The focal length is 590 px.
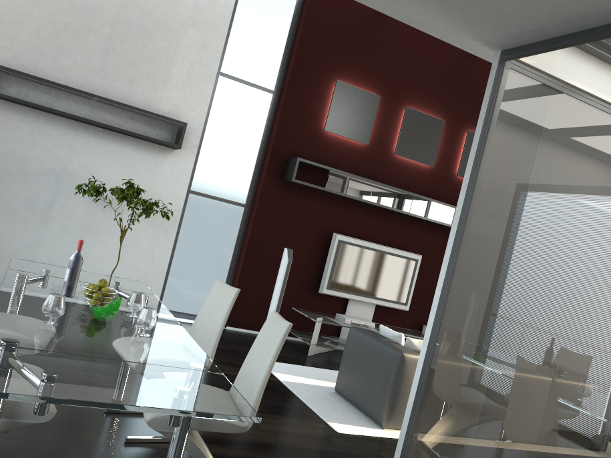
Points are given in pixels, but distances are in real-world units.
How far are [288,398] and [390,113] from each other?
4.47 m

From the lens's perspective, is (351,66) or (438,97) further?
(438,97)

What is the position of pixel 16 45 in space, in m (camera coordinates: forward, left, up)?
(6.20, 3.01, 1.91)

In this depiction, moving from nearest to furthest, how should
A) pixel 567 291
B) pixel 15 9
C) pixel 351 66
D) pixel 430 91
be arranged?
pixel 567 291, pixel 15 9, pixel 351 66, pixel 430 91

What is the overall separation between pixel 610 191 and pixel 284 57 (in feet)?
18.7

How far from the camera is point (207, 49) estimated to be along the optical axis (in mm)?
6989

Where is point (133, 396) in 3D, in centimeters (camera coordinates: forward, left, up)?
(200, 58, -56)

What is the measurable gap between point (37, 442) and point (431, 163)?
254 inches

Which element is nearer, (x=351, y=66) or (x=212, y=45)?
(x=212, y=45)

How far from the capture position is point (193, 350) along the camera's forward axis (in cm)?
283

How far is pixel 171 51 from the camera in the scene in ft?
22.4

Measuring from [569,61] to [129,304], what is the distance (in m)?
2.59

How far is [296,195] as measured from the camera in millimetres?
7624

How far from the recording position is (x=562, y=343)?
258cm

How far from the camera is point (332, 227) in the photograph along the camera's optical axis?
7.87 metres

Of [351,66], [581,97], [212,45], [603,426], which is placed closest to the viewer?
[603,426]

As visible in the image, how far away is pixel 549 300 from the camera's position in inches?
106

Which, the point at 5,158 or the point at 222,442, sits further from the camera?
the point at 5,158

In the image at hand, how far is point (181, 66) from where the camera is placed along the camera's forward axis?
6887 mm

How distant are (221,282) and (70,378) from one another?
195 cm

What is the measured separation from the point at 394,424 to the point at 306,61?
4636 millimetres

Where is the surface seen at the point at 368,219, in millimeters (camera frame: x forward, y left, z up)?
(8094, -868, 123)

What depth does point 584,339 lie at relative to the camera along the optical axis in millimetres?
2482
